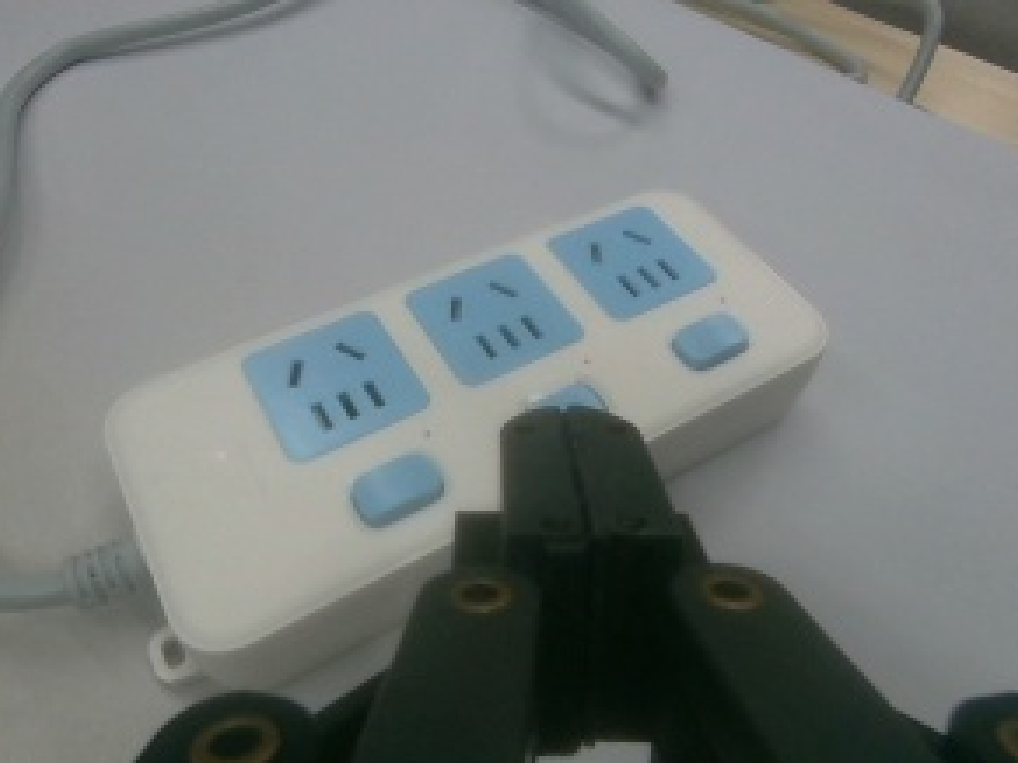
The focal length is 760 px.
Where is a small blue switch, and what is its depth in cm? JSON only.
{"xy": [400, 484], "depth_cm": 15.7}
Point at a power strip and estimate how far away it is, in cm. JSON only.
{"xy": [302, 453], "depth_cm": 16.3}
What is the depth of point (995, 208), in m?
0.264
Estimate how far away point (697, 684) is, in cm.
6.5
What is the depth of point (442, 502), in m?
0.158
